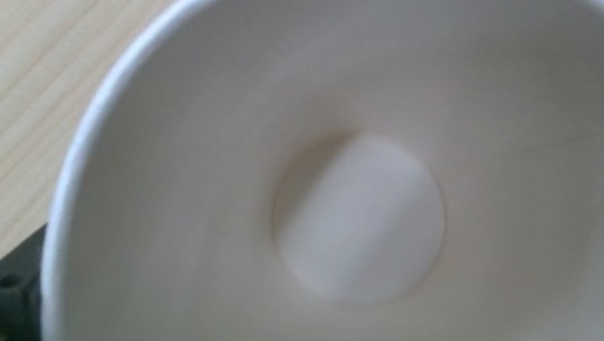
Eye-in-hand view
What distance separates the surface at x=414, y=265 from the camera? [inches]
It's roughly 5 in from the lens.
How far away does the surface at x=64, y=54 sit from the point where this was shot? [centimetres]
17 cm from the camera.
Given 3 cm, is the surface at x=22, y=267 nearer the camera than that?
no
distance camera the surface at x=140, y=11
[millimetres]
It's 172 mm away.
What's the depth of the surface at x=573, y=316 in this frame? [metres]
Maybe 0.07 m.
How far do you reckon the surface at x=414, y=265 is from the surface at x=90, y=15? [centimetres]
About 15 cm.
